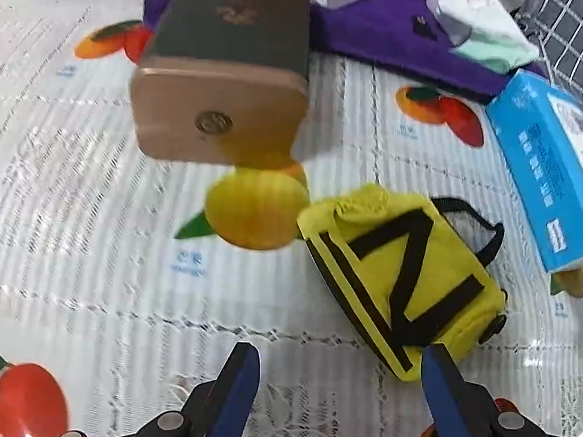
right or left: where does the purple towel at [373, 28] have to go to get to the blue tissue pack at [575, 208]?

right

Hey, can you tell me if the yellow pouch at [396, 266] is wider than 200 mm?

no

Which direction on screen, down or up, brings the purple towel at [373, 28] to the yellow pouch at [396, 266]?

down

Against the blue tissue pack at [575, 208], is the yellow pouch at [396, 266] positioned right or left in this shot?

left

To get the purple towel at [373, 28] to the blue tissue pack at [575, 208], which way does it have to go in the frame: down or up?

down

